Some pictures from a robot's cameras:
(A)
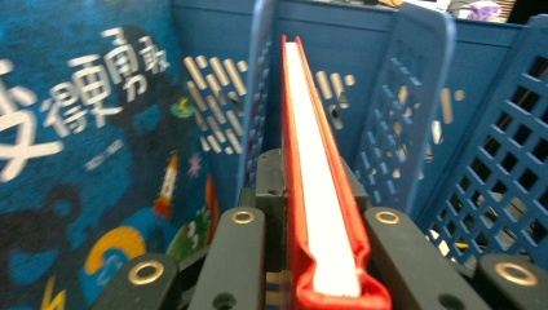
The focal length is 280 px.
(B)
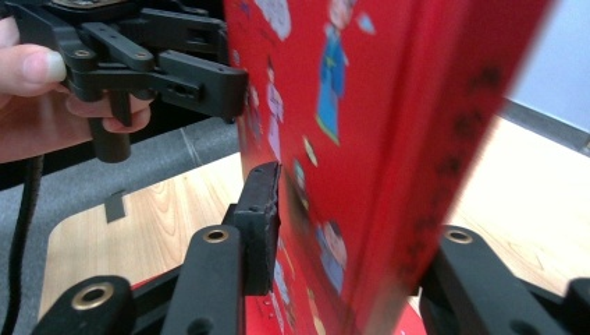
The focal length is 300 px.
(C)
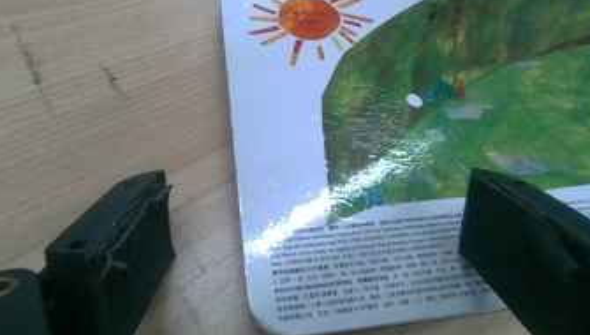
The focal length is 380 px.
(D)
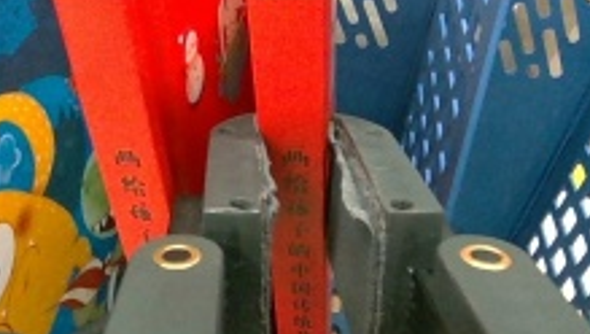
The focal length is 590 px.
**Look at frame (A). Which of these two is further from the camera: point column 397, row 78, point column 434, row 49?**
Point column 397, row 78.

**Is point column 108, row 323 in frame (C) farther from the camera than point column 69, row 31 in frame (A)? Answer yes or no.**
No.

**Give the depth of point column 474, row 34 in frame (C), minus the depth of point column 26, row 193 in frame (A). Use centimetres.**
5.1 centimeters.

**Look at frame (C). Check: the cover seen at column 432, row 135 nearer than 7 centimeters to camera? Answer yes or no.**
No.

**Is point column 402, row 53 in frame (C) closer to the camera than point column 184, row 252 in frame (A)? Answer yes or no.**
Yes.

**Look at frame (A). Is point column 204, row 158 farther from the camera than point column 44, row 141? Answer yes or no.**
Yes.

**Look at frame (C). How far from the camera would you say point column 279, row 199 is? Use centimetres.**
9.2 centimeters.

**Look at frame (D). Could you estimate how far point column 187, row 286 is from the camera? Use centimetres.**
6.3 centimeters.

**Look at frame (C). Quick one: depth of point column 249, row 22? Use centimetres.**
13.5 centimeters.

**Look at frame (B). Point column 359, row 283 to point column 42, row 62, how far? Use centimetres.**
17.0 centimeters.

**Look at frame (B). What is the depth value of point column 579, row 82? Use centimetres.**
115.7 centimeters.

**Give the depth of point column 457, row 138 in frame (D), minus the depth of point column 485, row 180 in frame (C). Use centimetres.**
10.4 centimeters.

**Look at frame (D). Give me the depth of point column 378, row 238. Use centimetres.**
7.6 centimeters.

